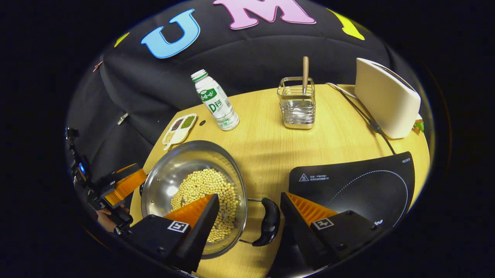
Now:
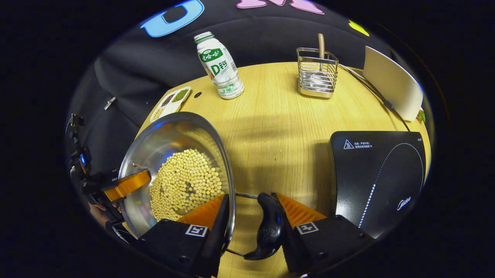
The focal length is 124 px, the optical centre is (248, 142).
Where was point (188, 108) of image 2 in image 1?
[195, 135]
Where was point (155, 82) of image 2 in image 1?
[164, 103]
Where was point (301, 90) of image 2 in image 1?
[284, 123]
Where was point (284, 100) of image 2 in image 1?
[269, 133]
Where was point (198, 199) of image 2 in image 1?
hidden
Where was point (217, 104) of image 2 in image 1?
[217, 134]
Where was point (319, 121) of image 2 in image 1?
[296, 151]
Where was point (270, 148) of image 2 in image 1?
[253, 175]
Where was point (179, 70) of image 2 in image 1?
[186, 94]
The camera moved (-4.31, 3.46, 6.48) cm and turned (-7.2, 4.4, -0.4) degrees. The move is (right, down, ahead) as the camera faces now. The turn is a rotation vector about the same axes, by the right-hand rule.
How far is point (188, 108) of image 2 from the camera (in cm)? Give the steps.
Match in image 1: (195, 135)
Lens distortion: too large to triangulate
Depth by eye ≈ 31.1 cm
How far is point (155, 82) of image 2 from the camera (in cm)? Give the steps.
Match in image 1: (164, 103)
Lens distortion: too large to triangulate
Depth by eye ≈ 47.9 cm
